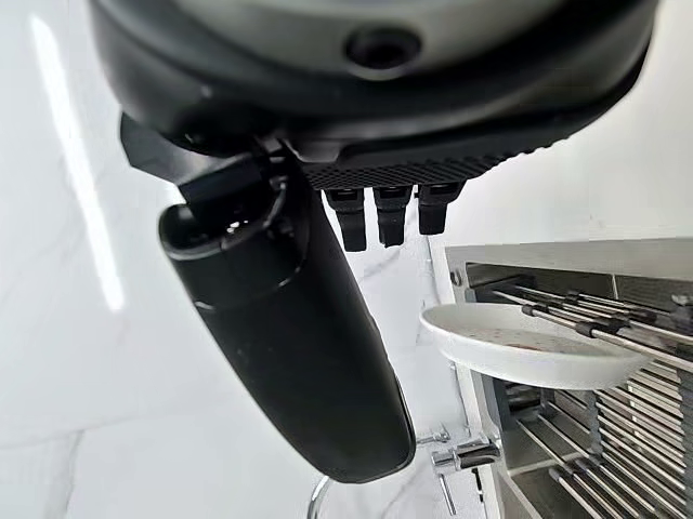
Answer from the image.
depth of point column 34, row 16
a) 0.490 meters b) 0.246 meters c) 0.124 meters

a

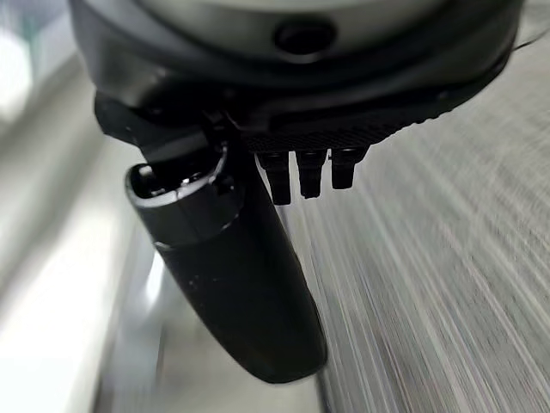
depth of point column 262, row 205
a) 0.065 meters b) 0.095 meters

a

